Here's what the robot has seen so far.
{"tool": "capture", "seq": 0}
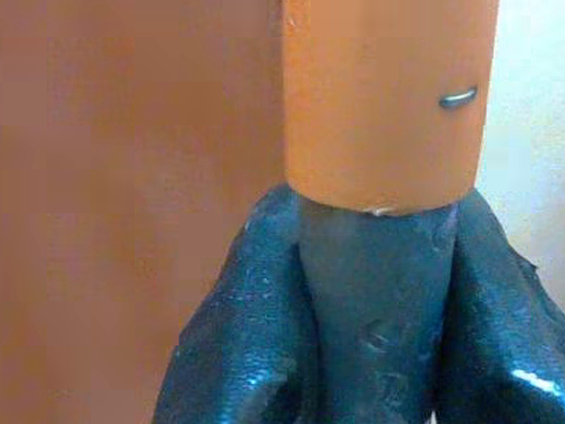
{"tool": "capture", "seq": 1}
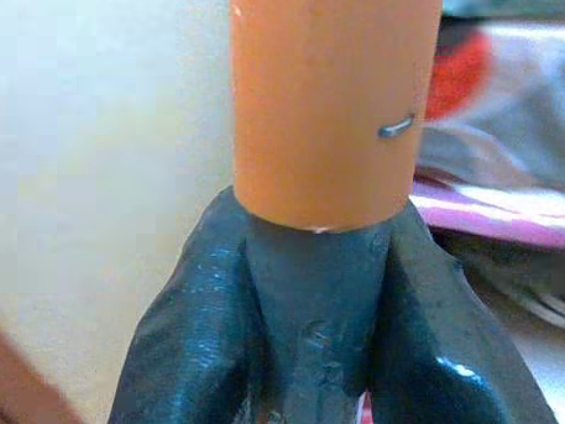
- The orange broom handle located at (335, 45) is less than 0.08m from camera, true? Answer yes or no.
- yes
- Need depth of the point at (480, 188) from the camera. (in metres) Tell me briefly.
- Roughly 0.671m from the viewpoint.
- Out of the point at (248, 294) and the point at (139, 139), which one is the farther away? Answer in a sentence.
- The point at (139, 139) is the farther one.
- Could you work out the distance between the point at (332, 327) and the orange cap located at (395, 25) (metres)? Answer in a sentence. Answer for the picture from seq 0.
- That's roughly 0.037m.
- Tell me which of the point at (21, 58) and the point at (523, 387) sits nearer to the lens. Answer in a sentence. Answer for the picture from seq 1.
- That's the point at (523, 387).
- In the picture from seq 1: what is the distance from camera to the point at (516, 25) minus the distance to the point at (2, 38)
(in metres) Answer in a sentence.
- Depth difference is 0.196m.
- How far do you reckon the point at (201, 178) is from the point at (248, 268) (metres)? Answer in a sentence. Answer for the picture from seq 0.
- The distance is about 0.249m.
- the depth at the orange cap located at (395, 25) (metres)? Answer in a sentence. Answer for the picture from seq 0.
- It's about 0.054m away.
